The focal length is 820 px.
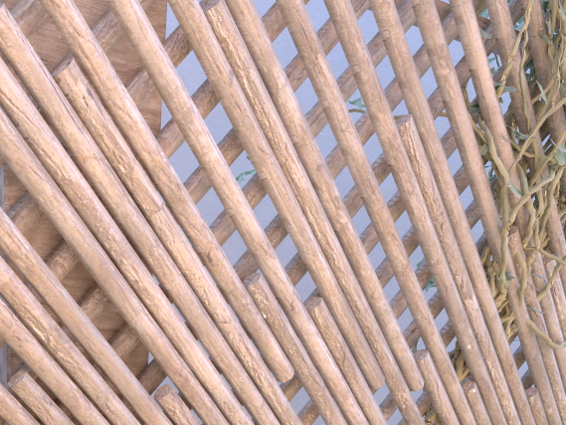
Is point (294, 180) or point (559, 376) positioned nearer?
point (294, 180)

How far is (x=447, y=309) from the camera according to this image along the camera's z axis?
69.4 inches

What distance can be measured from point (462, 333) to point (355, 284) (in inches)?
13.6

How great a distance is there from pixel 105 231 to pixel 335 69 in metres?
2.22

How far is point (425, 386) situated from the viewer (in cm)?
175

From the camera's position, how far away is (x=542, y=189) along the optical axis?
1901 mm

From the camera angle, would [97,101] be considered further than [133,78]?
No

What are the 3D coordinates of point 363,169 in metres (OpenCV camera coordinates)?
(0.13, -0.06, 1.56)

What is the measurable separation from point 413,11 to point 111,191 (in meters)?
0.69

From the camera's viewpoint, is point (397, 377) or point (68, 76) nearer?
point (68, 76)

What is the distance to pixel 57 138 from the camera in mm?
1194

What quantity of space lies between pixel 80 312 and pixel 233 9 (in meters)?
0.47

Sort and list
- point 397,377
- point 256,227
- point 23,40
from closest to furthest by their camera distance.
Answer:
1. point 23,40
2. point 256,227
3. point 397,377

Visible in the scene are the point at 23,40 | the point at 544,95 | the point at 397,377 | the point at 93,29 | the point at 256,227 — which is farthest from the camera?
the point at 544,95

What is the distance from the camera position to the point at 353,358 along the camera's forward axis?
1.58 m

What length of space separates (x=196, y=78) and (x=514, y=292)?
4.96ft

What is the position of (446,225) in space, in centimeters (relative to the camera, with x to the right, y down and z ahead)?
(30, 3, 170)

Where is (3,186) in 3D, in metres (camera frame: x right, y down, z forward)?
(-0.38, -0.04, 1.24)

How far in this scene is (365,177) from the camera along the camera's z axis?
5.12 feet

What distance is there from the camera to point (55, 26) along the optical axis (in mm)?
1215

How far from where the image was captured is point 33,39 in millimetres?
1267

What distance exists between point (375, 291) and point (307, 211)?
0.22 m

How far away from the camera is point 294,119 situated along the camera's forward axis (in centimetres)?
145
